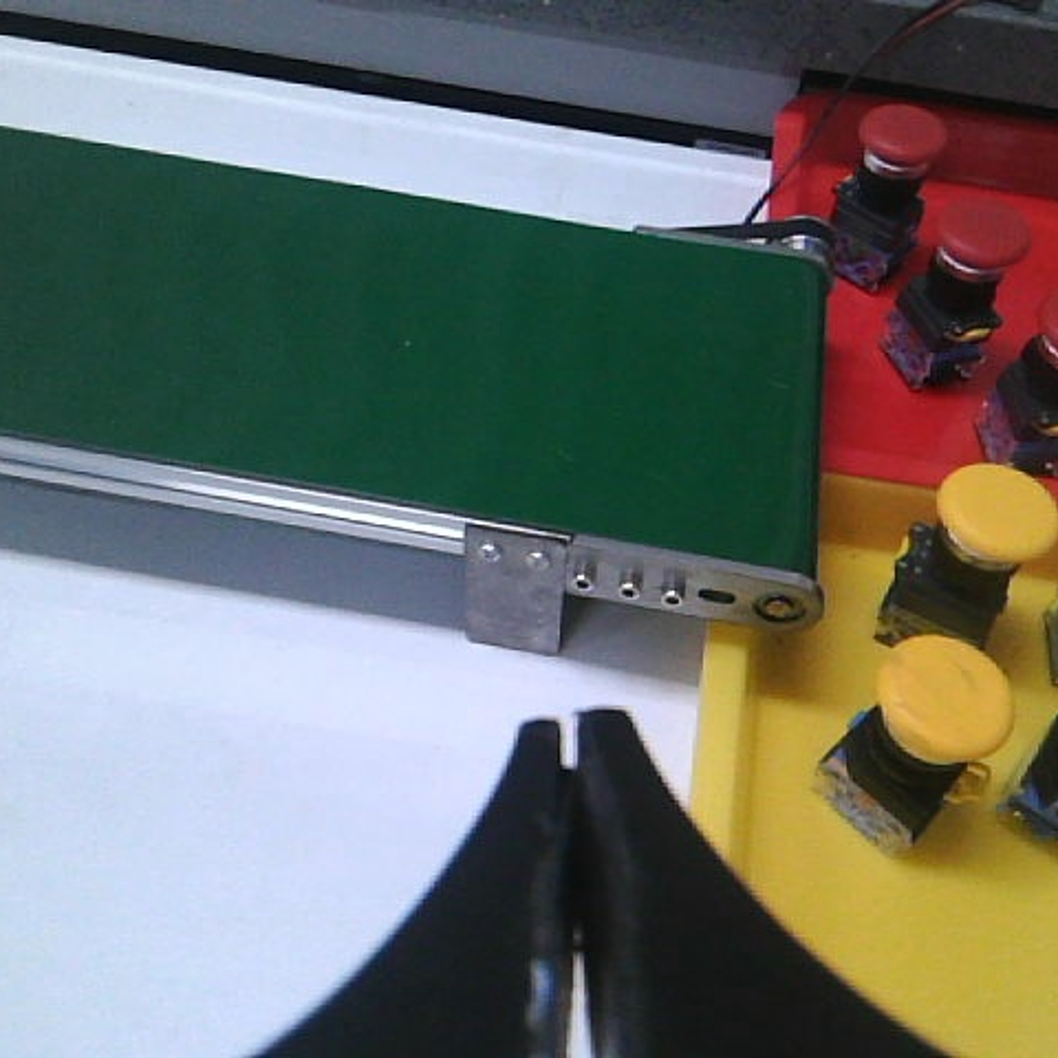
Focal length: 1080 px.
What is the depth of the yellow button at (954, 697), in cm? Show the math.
Real size ≈ 3.8 cm
Edge pixels: (881, 705), (1010, 692)
Size in pixels = √((1010 − 881)² + (705 − 692)²) = 130 px
Depth = focal length × real size ÷ size in pixels = 1080 × 3.8 ÷ 130 = 31.6 cm
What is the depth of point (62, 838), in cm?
34.3
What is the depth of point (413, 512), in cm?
34.1
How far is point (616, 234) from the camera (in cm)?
42.5
